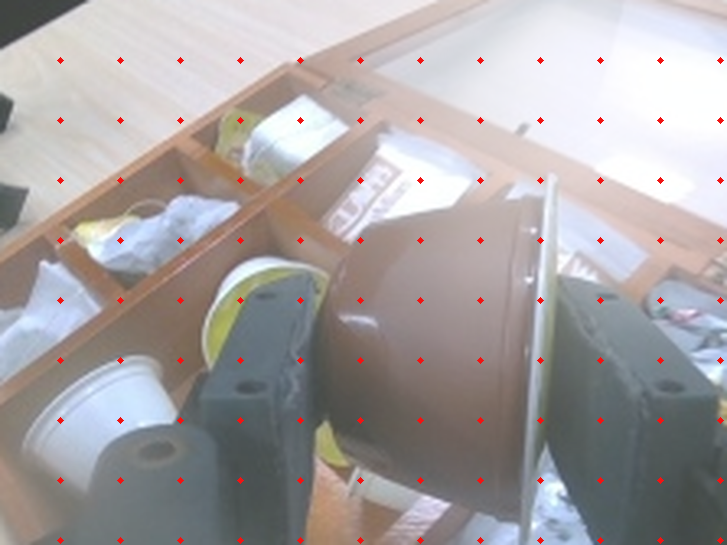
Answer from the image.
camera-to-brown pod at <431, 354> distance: 8.9 cm
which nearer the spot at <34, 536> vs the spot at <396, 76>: The spot at <34, 536>
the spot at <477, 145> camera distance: 27.1 cm
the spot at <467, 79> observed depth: 36.8 cm
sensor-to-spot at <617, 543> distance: 7.7 cm
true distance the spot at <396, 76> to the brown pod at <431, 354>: 27.4 cm
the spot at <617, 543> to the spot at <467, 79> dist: 31.9 cm
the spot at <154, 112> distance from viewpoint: 42.2 cm
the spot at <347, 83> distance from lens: 31.7 cm
